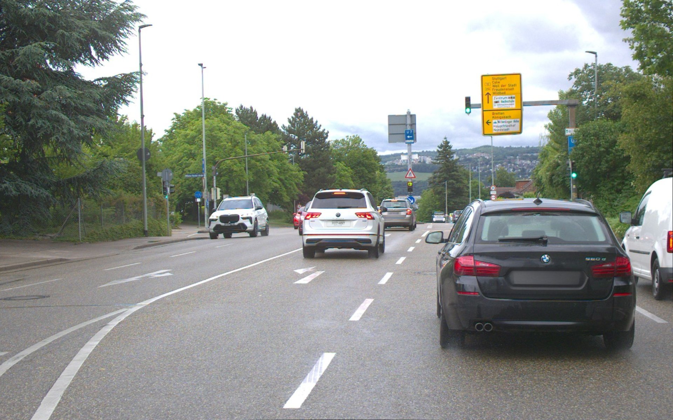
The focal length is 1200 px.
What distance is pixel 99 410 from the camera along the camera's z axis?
27.9 feet

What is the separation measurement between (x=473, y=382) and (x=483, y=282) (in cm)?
100

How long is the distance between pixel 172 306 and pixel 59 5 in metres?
26.5

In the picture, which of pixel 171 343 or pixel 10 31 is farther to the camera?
pixel 10 31

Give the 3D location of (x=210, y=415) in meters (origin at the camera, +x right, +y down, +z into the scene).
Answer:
(-0.87, 1.46, 8.39)

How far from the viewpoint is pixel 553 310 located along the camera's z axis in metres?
10.2

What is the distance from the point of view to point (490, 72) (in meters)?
58.6

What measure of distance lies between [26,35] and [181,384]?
109ft

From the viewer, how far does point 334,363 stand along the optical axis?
426 inches

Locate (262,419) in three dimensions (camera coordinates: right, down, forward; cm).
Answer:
(-49, 145, 817)

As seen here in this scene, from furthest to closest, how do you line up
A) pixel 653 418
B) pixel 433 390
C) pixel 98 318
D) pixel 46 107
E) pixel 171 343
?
pixel 46 107 > pixel 98 318 > pixel 171 343 > pixel 433 390 > pixel 653 418

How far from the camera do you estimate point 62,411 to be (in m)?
8.54

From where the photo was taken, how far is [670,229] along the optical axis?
17068 mm

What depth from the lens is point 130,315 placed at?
50.7 ft

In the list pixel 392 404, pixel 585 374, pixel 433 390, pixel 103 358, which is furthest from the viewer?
pixel 103 358

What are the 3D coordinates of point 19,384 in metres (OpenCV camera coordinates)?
(-2.57, 1.45, 9.80)

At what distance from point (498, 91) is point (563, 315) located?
49.5 m

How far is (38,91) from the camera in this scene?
39.9m

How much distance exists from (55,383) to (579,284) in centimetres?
446

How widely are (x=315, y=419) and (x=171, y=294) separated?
10712mm

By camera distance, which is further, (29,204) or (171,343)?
(29,204)

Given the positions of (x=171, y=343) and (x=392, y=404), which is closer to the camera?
(x=392, y=404)

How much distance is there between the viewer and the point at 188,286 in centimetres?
2014
